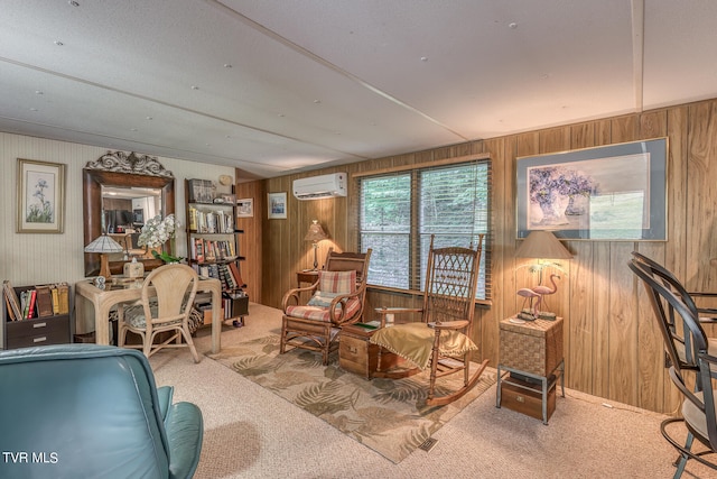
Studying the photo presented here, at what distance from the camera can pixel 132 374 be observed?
2.52 ft

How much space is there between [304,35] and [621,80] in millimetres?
1954

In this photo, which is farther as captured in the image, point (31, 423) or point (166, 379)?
point (166, 379)

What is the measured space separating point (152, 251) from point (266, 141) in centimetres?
204

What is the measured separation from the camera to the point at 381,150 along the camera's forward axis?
13.2 ft

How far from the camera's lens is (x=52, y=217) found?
3621 mm

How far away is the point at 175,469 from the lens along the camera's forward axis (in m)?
0.97

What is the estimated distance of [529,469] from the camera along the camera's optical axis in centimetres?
193

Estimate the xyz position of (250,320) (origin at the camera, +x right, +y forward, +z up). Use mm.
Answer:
(-1647, 5145, -1229)

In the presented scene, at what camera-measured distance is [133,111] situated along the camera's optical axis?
274 cm

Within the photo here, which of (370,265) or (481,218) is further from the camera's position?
(370,265)

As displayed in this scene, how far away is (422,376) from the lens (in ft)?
10.3

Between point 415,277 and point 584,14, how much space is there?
2.95 metres

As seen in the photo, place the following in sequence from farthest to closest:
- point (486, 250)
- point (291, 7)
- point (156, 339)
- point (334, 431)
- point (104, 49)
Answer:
point (156, 339) > point (486, 250) > point (334, 431) > point (104, 49) > point (291, 7)

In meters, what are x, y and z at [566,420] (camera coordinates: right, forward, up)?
(1.52, 2.47, -1.32)

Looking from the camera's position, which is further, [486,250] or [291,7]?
[486,250]

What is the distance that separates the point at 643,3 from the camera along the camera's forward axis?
4.61 feet

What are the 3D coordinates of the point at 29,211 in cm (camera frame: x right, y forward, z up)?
(-340, 349, 29)

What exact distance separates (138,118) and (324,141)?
1692 millimetres

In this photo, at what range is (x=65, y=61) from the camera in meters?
1.92

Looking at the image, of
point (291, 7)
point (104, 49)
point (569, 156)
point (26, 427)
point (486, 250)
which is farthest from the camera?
point (486, 250)

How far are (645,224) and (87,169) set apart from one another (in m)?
5.45

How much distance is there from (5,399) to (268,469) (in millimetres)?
1578
